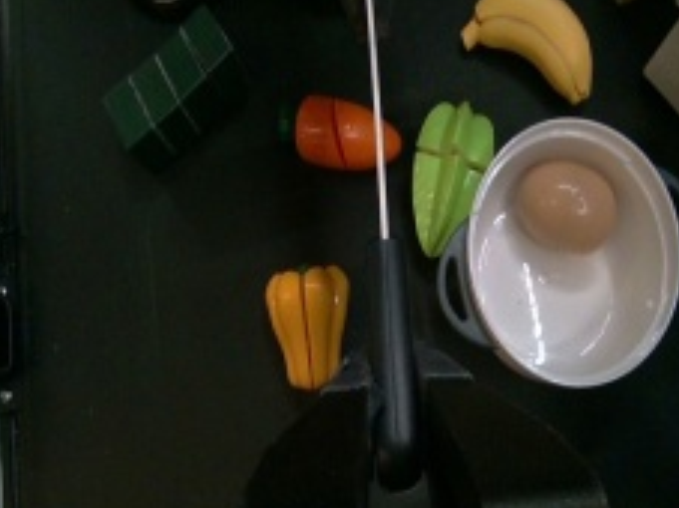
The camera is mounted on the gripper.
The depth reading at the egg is 278mm.
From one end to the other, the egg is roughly 56mm.
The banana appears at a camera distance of 300mm.
